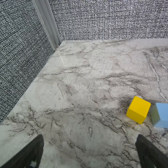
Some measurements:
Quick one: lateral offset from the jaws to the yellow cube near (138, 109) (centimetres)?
Should be 8.7cm to the right.

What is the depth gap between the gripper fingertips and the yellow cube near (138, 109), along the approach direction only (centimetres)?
That'd be 6.5cm.

